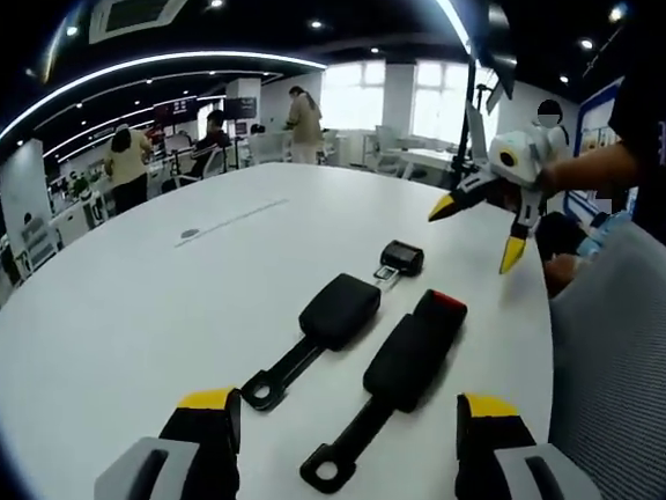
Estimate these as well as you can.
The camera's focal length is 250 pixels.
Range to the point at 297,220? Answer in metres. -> 0.475
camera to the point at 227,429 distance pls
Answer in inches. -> 2.5
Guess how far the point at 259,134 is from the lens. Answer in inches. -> 105.1
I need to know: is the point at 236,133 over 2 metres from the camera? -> yes
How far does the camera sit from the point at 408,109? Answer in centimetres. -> 338.6
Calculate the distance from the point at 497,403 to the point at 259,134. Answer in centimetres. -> 314.4
